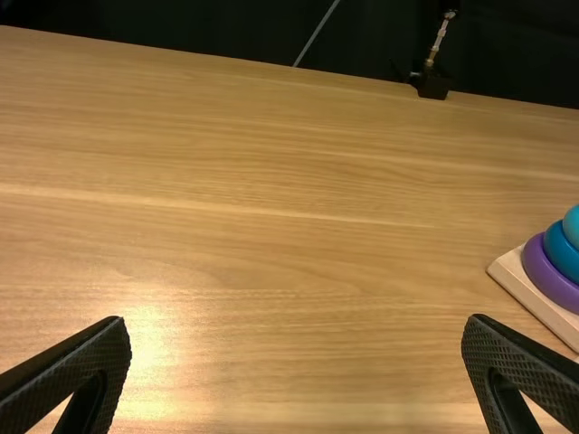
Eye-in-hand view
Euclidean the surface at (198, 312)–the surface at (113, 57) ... 0.438 m
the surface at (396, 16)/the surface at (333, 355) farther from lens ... The surface at (396, 16)
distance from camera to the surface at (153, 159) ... 0.342 m
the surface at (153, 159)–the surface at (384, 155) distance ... 0.254 m
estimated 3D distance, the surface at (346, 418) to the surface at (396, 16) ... 0.630 m
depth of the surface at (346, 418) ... 0.197 m
